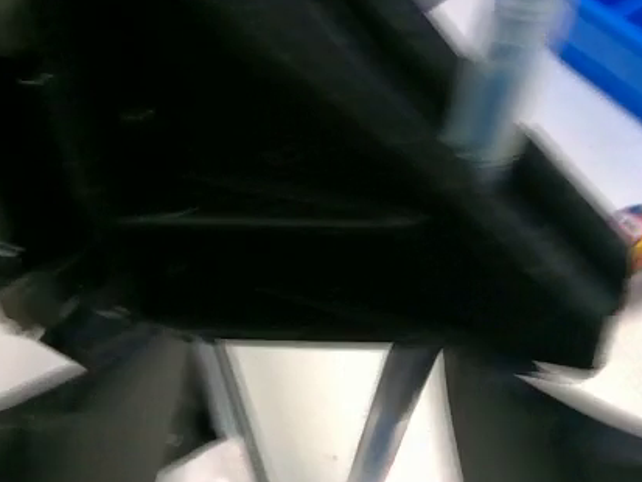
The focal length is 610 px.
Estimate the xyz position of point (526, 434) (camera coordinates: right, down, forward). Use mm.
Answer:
(26, 24, 75)

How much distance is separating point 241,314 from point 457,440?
1.66 inches

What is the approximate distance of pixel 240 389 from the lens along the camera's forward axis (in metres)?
0.491

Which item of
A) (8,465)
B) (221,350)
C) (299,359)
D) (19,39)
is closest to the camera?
(8,465)

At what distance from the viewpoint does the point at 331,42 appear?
0.268 feet

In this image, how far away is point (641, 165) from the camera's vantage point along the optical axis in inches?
18.04

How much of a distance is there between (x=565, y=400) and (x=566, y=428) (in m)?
0.014

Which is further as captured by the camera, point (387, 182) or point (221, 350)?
point (221, 350)

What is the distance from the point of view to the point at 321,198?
0.309ft

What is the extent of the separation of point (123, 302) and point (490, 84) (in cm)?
7.1

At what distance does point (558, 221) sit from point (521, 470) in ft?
0.153

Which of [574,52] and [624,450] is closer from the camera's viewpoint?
[624,450]

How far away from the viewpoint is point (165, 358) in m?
0.116

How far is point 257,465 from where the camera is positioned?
44.5 centimetres

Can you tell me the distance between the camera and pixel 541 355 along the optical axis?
0.098 meters

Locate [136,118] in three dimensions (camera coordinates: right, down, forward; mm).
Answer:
(-28, -18, 93)

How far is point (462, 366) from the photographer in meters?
0.105

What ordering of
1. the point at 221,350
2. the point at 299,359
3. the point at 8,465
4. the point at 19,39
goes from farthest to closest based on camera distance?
the point at 221,350
the point at 299,359
the point at 19,39
the point at 8,465

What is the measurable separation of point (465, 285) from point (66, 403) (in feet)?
0.204

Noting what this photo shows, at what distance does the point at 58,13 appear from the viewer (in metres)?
0.080

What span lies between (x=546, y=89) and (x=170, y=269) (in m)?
0.513

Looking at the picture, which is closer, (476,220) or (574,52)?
(476,220)

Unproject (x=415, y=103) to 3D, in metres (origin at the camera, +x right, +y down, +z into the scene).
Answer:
(0.013, -0.020, 0.087)
